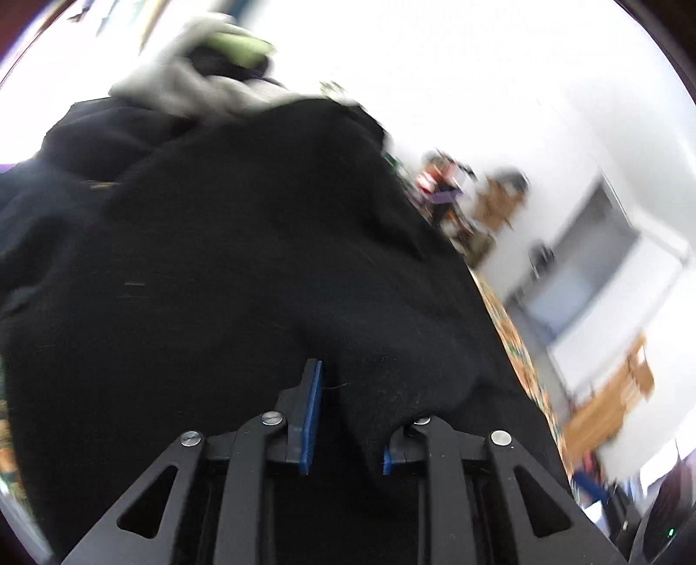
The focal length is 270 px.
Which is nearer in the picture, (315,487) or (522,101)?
(315,487)

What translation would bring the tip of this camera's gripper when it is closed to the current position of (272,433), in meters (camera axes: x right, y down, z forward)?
(-0.021, 0.005, -0.060)

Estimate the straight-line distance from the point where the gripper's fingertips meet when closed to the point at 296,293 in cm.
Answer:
7.4

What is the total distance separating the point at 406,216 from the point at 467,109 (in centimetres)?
249.5

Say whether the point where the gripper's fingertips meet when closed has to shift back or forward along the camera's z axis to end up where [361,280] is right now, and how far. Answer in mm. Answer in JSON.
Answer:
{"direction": "forward", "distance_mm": 110}

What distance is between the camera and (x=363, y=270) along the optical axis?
0.853 feet

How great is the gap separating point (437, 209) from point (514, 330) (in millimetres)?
1679

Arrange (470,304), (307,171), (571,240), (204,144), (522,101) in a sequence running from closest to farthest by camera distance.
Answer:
(204,144), (307,171), (470,304), (522,101), (571,240)

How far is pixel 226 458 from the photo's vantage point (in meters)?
0.06

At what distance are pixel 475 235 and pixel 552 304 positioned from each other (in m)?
2.09

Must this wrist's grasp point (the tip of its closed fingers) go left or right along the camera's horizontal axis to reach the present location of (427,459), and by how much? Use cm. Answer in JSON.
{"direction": "right", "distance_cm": 2.3}

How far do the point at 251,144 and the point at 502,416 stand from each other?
1.121 ft

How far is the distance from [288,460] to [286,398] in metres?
0.03

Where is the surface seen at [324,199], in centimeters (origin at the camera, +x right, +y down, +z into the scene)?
(-2.3, -10.9, 28.2)

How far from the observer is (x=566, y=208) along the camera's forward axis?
2182mm

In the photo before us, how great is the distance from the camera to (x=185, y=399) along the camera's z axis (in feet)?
0.32

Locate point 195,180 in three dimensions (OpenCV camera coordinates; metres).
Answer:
(-0.123, -0.097, 0.180)

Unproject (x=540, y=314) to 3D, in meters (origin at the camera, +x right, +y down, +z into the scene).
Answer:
(2.881, 0.247, 3.193)

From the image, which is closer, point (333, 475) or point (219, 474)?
point (219, 474)

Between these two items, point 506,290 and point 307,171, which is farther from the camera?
point 506,290

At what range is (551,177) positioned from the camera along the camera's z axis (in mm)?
2046

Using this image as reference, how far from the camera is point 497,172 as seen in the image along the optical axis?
217.3 cm

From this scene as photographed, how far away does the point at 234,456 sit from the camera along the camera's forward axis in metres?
0.06

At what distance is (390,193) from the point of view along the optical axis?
344 millimetres

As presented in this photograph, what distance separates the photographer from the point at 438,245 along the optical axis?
404 millimetres

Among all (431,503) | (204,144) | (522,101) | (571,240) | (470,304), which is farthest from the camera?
(571,240)

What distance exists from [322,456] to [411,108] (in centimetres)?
268.2
